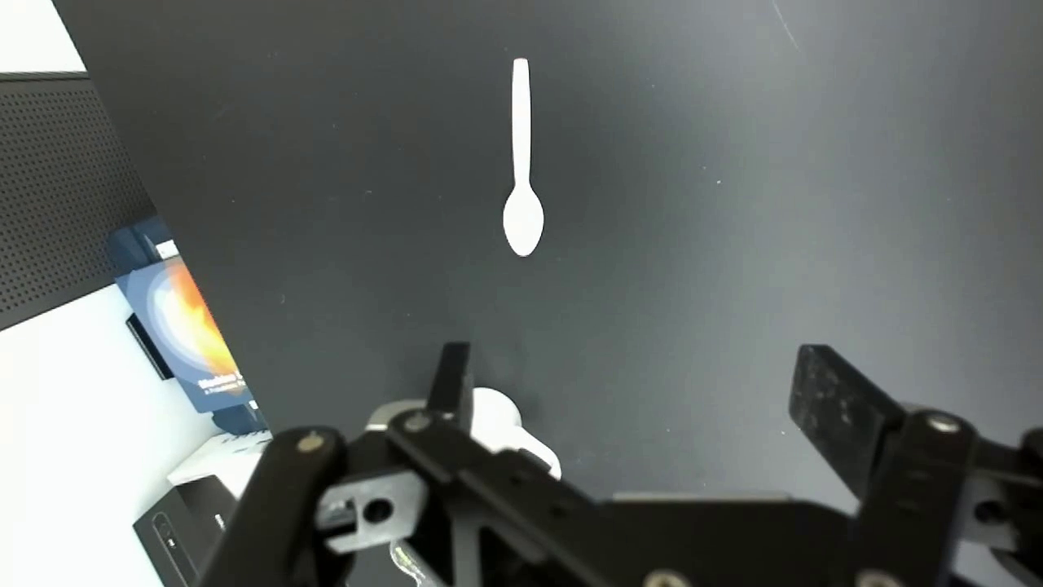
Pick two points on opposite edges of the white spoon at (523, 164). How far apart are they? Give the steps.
Actual size ≈ 15.0 cm
Endpoints: (523, 59), (523, 256)
Size in pixels = 256 − 59 = 197 px
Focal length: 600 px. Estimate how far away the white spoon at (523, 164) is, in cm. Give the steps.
Depth = focal length × actual size ÷ size in pixels = 600 × 15.0 ÷ 197 = 45.7 cm
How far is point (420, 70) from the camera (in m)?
0.456
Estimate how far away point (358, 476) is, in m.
0.110
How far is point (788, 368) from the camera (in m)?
0.495
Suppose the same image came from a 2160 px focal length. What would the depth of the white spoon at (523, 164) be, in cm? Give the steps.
Depth = focal length × actual size ÷ size in pixels = 2160 × 15.0 ÷ 197 = 164.5 cm
